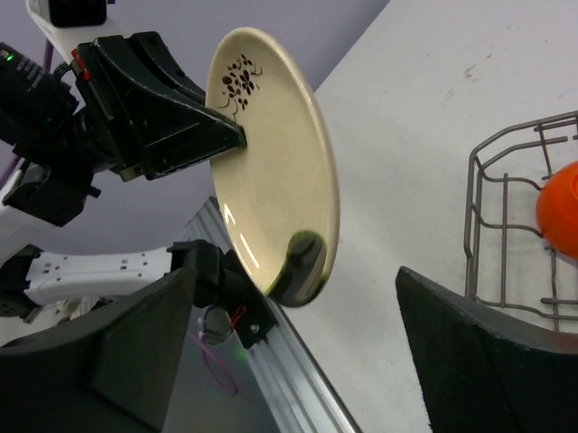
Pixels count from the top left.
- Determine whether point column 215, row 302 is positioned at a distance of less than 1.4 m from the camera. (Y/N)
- Y
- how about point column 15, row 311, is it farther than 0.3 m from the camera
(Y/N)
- Y
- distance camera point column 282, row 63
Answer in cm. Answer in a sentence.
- Point column 282, row 63 sits 16.2 cm from the camera.
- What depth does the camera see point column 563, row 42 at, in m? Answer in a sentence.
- The z-distance from the camera to point column 563, row 42 is 0.460 m.
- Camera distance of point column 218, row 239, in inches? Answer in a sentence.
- Point column 218, row 239 has a depth from the camera of 29.1 in.
